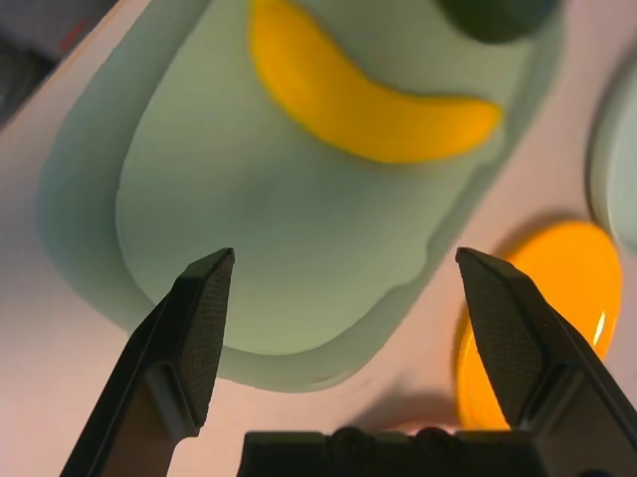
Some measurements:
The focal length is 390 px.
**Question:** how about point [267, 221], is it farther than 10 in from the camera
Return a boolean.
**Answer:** false

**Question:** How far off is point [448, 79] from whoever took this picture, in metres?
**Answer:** 0.229

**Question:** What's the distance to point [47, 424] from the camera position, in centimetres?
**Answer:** 18.8

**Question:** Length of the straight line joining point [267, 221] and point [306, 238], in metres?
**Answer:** 0.025

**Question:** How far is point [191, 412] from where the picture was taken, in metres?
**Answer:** 0.087

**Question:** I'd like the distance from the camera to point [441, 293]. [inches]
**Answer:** 10.8

